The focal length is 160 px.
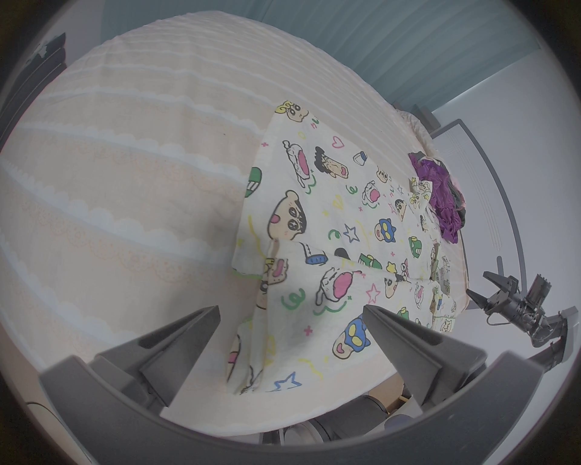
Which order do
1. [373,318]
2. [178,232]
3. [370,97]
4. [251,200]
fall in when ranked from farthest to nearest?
[370,97], [251,200], [178,232], [373,318]

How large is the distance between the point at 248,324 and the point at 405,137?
97.0cm

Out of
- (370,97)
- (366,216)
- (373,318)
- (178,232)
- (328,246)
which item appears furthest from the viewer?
(370,97)

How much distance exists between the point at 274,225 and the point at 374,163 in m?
0.262

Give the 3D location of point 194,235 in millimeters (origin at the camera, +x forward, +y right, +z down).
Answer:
(109, -73, 2)

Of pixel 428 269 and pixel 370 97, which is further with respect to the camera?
pixel 370 97

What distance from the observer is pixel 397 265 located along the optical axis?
0.738ft

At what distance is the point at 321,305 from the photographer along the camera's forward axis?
5.22 inches

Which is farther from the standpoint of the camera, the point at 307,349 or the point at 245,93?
the point at 245,93

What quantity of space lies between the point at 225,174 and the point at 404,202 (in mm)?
353

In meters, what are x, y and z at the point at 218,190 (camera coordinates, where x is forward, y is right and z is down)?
(0.128, -0.062, -0.036)

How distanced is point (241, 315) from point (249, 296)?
1.6cm

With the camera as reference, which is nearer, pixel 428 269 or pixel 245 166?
pixel 245 166

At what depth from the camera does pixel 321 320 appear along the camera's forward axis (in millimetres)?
129

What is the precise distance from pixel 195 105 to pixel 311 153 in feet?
0.525

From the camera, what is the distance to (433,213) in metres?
0.455

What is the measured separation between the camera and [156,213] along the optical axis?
3.89 inches

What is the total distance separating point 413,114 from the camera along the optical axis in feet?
3.620

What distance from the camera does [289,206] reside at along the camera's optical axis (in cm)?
15.3

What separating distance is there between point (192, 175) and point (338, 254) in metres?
0.162

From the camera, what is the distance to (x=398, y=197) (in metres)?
0.292

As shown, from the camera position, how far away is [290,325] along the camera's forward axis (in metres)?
0.116

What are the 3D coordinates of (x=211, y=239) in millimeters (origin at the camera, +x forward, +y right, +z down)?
(115, -61, 5)
